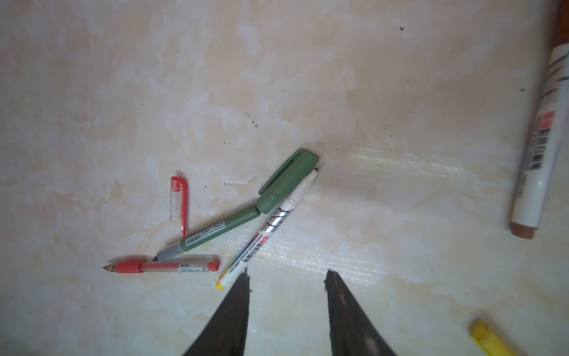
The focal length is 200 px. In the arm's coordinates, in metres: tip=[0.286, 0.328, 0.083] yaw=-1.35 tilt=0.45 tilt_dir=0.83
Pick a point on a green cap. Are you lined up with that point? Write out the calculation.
Green cap: at (287, 180)
Where the gripper would land: (307, 229)
Gap right in the image ≈ -0.013 m
Gap up in the image ≈ 0.037 m
Image right, in the arm's axes = (cos(yaw), sin(yaw)) = (cos(-1.35), sin(-1.35)) = (0.219, -0.976)
Image up, in the arm's axes = (-sin(yaw), cos(yaw)) = (0.976, 0.219)
Move = gap right * image right + gap up * image up = -0.013 * (0.219, -0.976) + 0.037 * (0.976, 0.219) = (0.033, 0.021) m
Goal = tip + move = (0.286, 0.328) + (0.033, 0.021) = (0.319, 0.349) m
Length of the move = sqrt(0.033^2 + 0.021^2) = 0.039 m
Lined up (within 0.02 m)? 0.039 >= 0.02, so no
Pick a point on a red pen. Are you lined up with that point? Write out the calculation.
Red pen: at (163, 266)
Where the gripper would land: (307, 229)
Gap right in the image ≈ -0.136 m
Gap up in the image ≈ -0.046 m
Image right, in the arm's axes = (cos(yaw), sin(yaw)) = (cos(-1.35), sin(-1.35)) = (0.219, -0.976)
Image up, in the arm's axes = (-sin(yaw), cos(yaw)) = (0.976, 0.219)
Move = gap right * image right + gap up * image up = -0.136 * (0.219, -0.976) + (-0.046) * (0.976, 0.219) = (-0.075, 0.123) m
Goal = tip + move = (0.286, 0.328) + (-0.075, 0.123) = (0.211, 0.451) m
Length of the move = sqrt((-0.075)^2 + 0.123^2) = 0.144 m
Lined up (within 0.02 m)? 0.144 >= 0.02, so no
